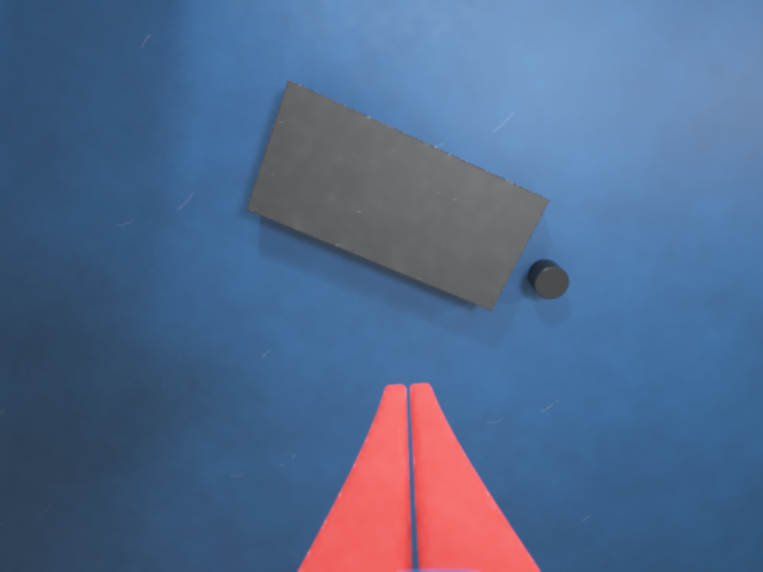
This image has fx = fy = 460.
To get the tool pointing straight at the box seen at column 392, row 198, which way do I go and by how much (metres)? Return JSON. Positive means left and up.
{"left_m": 0.006, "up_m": 0.016}
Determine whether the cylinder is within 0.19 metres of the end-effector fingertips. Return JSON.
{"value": false}
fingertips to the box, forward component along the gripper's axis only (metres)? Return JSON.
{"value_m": 0.282}
